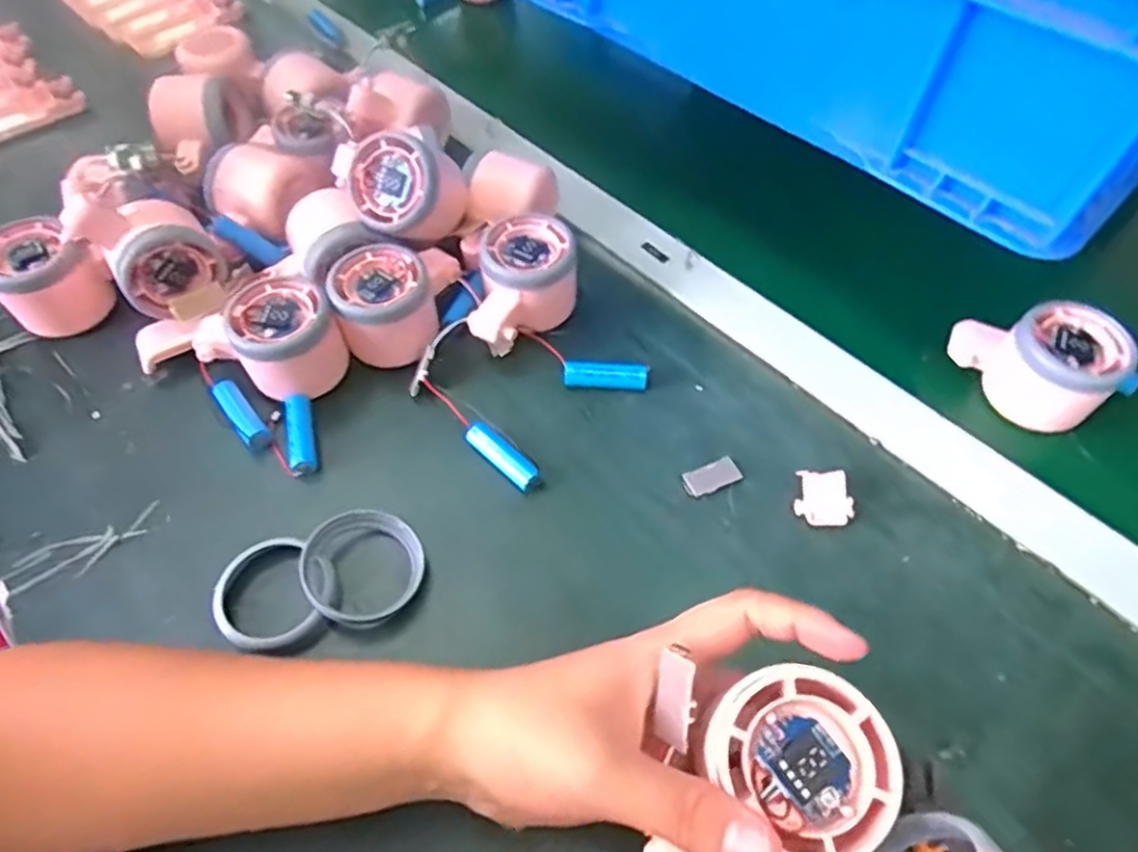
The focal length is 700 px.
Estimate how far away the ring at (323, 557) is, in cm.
35.2
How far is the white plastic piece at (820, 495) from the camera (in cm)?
37.6
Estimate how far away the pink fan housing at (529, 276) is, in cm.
43.3
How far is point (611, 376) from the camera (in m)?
0.413
